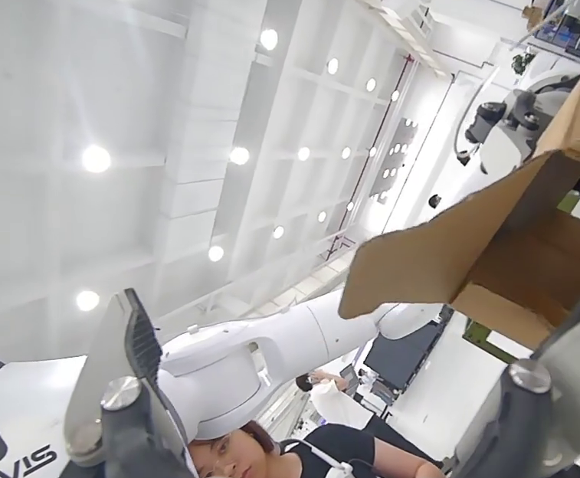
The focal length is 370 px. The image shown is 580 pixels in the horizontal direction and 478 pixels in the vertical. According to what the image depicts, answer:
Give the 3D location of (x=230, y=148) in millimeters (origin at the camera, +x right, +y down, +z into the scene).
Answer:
(-742, -1117, 4698)

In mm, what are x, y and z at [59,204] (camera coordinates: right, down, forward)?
(-2275, -347, 3884)

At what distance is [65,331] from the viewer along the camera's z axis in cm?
434.5

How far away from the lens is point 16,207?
3.641 metres

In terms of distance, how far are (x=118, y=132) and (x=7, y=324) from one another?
2254 millimetres

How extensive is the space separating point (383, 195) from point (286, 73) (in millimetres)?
2870

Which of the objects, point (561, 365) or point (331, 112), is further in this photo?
point (331, 112)

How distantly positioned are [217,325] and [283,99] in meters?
4.868

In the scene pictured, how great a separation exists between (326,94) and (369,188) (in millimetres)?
2032

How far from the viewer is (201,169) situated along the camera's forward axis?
178.73 inches

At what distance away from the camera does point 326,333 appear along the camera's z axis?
0.477m

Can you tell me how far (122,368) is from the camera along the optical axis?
92mm

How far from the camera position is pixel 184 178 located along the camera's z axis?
4443 mm

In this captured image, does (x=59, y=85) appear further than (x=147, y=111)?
No

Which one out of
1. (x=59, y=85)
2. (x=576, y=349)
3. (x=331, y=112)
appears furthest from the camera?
(x=331, y=112)

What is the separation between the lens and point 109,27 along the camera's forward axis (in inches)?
142.32

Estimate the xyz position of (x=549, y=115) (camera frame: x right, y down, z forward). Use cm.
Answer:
(14.8, -7.3, 19.1)

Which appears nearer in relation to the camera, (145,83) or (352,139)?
(145,83)

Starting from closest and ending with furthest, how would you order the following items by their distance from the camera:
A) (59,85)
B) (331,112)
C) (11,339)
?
(59,85) → (11,339) → (331,112)

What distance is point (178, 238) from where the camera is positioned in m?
4.705

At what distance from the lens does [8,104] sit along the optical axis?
334.3cm

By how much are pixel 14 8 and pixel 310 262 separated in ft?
16.482

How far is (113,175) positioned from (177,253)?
1153 millimetres
